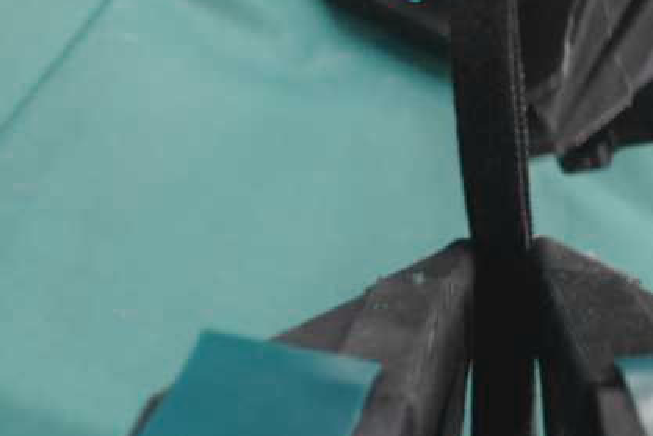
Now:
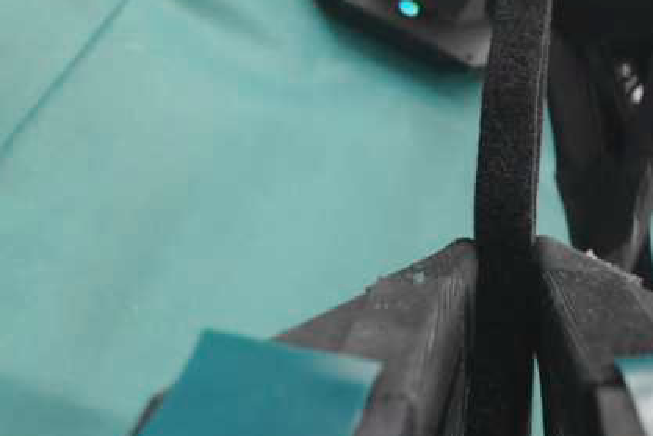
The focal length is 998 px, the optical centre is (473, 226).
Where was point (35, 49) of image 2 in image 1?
[23, 39]
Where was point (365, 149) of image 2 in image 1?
[367, 142]
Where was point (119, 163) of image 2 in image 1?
[110, 160]
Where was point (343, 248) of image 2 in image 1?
[343, 247]
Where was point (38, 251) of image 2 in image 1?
[24, 255]
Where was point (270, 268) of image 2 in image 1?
[266, 270]
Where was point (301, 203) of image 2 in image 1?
[299, 200]
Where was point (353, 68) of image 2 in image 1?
[354, 56]
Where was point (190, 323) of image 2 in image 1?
[182, 329]
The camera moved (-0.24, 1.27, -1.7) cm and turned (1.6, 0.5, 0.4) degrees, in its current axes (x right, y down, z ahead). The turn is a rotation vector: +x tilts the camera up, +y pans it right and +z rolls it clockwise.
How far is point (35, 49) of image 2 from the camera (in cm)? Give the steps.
In image 1: (23, 39)
Lens distortion: small
Without the rotation = (23, 39) rotated by (-1.6, -0.5, -0.4) degrees = (13, 70)
Parallax in x = 13 - 35 = -22 px
Pixels from centre = 13 - 473 = -460 px
Depth = (focal length * move right - pixels from centre * move ahead) / parallax = (998 * (-0.24) - (-460) * (-1.7)) / (-22) = (-239.52 - 782) / (-22) = -1021.52 / (-22) = 46.4 cm
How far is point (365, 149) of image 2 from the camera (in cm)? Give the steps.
In image 1: (367, 142)
Lens distortion: small
Without the rotation = (367, 142) rotated by (-1.6, -0.5, -0.4) degrees = (358, 171)
Parallax in y = 171 - 149 = 22 px
Pixels from centre = 171 - 226 = -55 px
Depth = (focal length * move down - pixels from centre * move ahead) / parallax = (998 * 1.27 - (-55) * (-1.7)) / 22 = (1267.46 - 93.5) / 22 = 1173.96 / 22 = 53.4 cm
